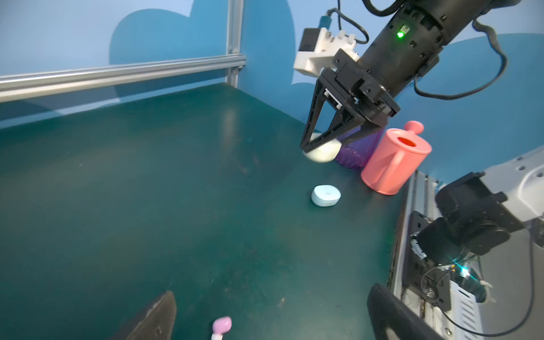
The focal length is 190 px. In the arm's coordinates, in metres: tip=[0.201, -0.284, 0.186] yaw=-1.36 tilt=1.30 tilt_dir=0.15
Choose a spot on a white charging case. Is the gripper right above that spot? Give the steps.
White charging case: at (325, 195)
Spot straight below the gripper: below the picture
Gap right in the picture ≈ 0.156 m
Gap up in the picture ≈ 0.241 m
Picture right, in the arm's axes = (cos(yaw), sin(yaw)) = (cos(-1.36), sin(-1.36)) = (0.209, -0.978)
Picture up, in the arm's axes = (-sin(yaw), cos(yaw)) = (0.978, 0.209)
Move = gap right · picture right + gap up · picture up = 0.156 · (0.209, -0.978) + 0.241 · (0.978, 0.209) = (0.268, -0.102) m
Goal = tip + move = (0.201, -0.284) + (0.268, -0.102) = (0.469, -0.386) m
Distance to move = √(0.268² + (-0.102)²) = 0.287 m
Lined up (within 0.02 m)? 0.287 ≥ 0.02, so no
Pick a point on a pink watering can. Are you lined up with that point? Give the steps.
Pink watering can: at (403, 149)
Spot straight below the gripper: below the picture
Gap right in the picture ≈ 0.305 m
Gap up in the picture ≈ 0.305 m
Picture right, in the arm's axes = (cos(yaw), sin(yaw)) = (cos(-1.36), sin(-1.36)) = (0.209, -0.978)
Picture up, in the arm's axes = (-sin(yaw), cos(yaw)) = (0.978, 0.209)
Move = gap right · picture right + gap up · picture up = 0.305 · (0.209, -0.978) + 0.305 · (0.978, 0.209) = (0.362, -0.235) m
Goal = tip + move = (0.201, -0.284) + (0.362, -0.235) = (0.563, -0.519) m
Distance to move = √(0.362² + (-0.235)²) = 0.432 m
Lined up (within 0.02 m)? 0.432 ≥ 0.02, so no
